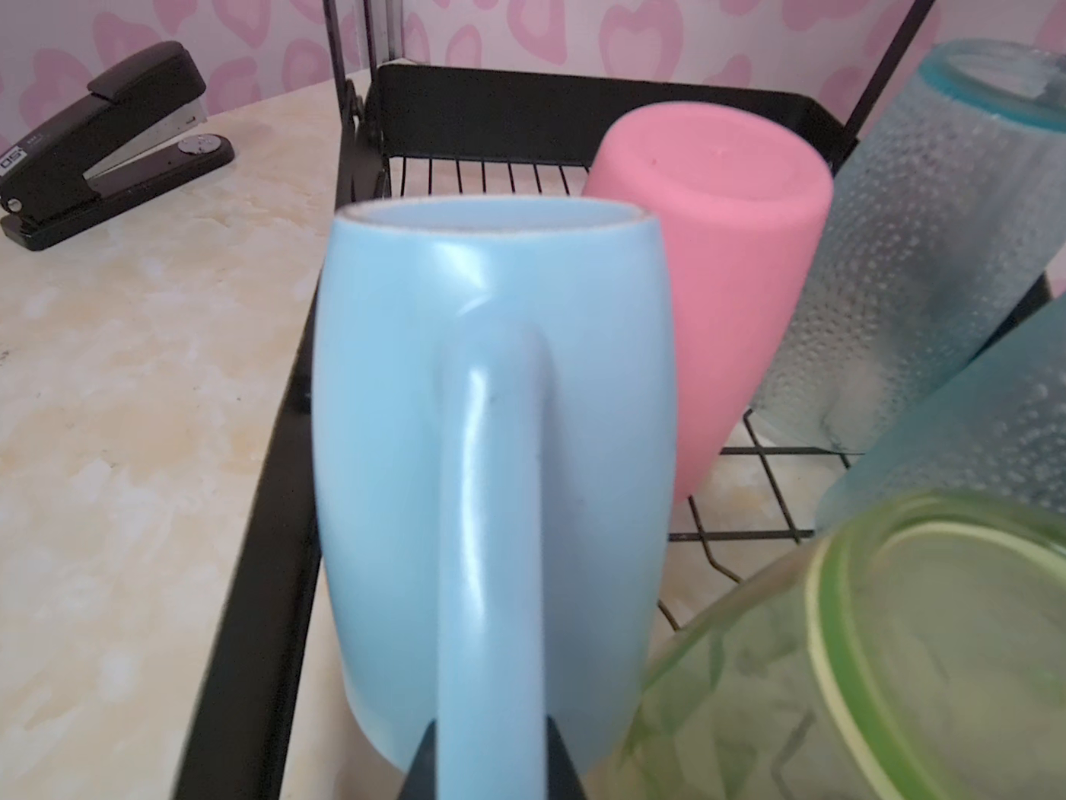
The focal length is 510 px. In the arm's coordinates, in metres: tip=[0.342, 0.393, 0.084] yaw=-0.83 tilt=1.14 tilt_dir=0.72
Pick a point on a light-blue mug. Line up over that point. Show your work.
Light-blue mug: at (497, 388)
Where the gripper would land: (480, 751)
Offset right in the picture ≈ 0.000 m
Offset up in the picture ≈ 0.027 m
Picture right, in the arm's axes = (cos(yaw), sin(yaw)) = (cos(-0.83), sin(-0.83)) = (0.675, -0.738)
Picture up, in the arm's axes = (-sin(yaw), cos(yaw)) = (0.738, 0.675)
Move = offset right × picture right + offset up × picture up = 0.000 × (0.675, -0.738) + 0.027 × (0.738, 0.675) = (0.020, 0.018) m
New position = tip + move = (0.342, 0.393) + (0.020, 0.018) = (0.362, 0.411) m
Distance to move = √(0.020² + 0.018²) = 0.027 m
Lined up already (within 0.02 m)? 0.027 ≥ 0.02, so no
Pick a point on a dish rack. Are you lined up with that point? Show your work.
Dish rack: at (441, 131)
Where the gripper would land: (480, 751)
Offset right in the picture ≈ -0.022 m
Offset up in the picture ≈ 0.347 m
Picture right, in the arm's axes = (cos(yaw), sin(yaw)) = (cos(-0.83), sin(-0.83)) = (0.675, -0.738)
Picture up, in the arm's axes = (-sin(yaw), cos(yaw)) = (0.738, 0.675)
Move = offset right × picture right + offset up × picture up = -0.022 × (0.675, -0.738) + 0.347 × (0.738, 0.675) = (0.241, 0.250) m
New position = tip + move = (0.342, 0.393) + (0.241, 0.250) = (0.583, 0.643) m
Distance to move = √(0.241² + 0.250²) = 0.347 m
Lined up (within 0.02 m)? 0.347 ≥ 0.02, so no
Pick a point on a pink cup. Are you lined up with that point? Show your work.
Pink cup: at (736, 185)
Where the gripper would land: (480, 751)
Offset right in the picture ≈ 0.060 m
Offset up in the picture ≈ 0.104 m
Picture right, in the arm's axes = (cos(yaw), sin(yaw)) = (cos(-0.83), sin(-0.83)) = (0.675, -0.738)
Picture up, in the arm's axes = (-sin(yaw), cos(yaw)) = (0.738, 0.675)
Move = offset right × picture right + offset up × picture up = 0.060 × (0.675, -0.738) + 0.104 × (0.738, 0.675) = (0.117, 0.026) m
New position = tip + move = (0.342, 0.393) + (0.117, 0.026) = (0.459, 0.419) m
Distance to move = √(0.117² + 0.026²) = 0.120 m
Lined up (within 0.02 m)? 0.120 ≥ 0.02, so no
